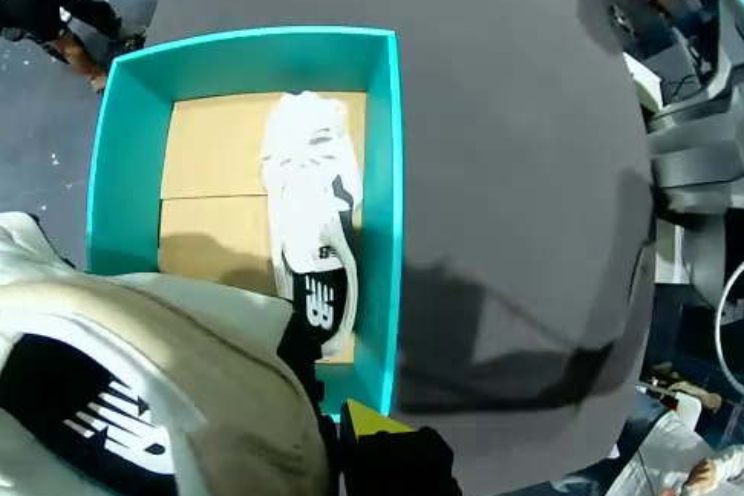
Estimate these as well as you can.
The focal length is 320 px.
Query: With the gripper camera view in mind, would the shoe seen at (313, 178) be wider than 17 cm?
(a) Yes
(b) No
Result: b
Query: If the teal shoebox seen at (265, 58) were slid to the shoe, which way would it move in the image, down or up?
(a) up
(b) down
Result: b
